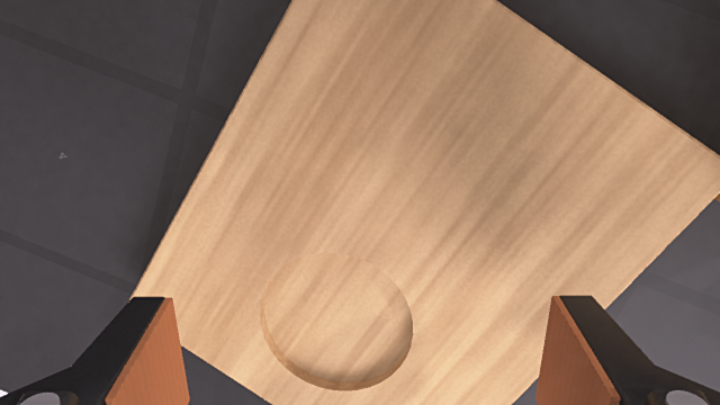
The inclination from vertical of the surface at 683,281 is 90 deg.
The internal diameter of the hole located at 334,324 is 1.4 in.
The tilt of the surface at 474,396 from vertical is 90 deg.
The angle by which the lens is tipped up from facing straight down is 20 deg.
